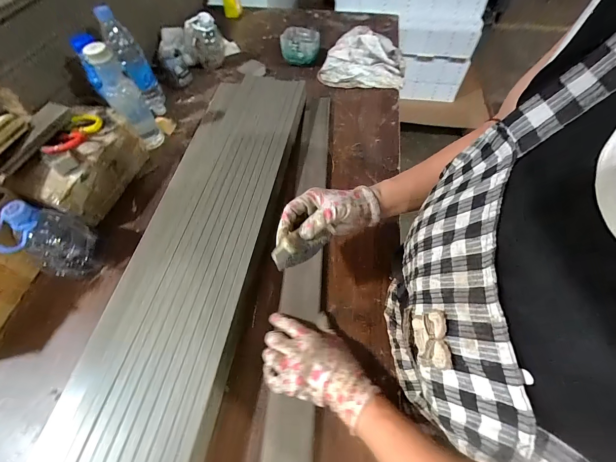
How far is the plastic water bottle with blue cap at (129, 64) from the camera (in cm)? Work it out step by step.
Edge pixels: (97, 6), (165, 113)
Real span: about 30.2 cm
Span in the image = sqrt((165 - 97)^2 + (113 - 6)^2) = 127 px
Focal length: about 290 px
Distance from the camera = focal length * real span / span in the image = 290 * 30.2 / 127 = 69.0 cm
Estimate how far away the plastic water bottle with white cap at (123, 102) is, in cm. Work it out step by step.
Edge pixels: (88, 44), (158, 147)
Real span: about 26.3 cm
Span in the image = sqrt((158 - 88)^2 + (147 - 44)^2) = 125 px
Distance from the camera = focal length * real span / span in the image = 290 * 26.3 / 125 = 61.0 cm
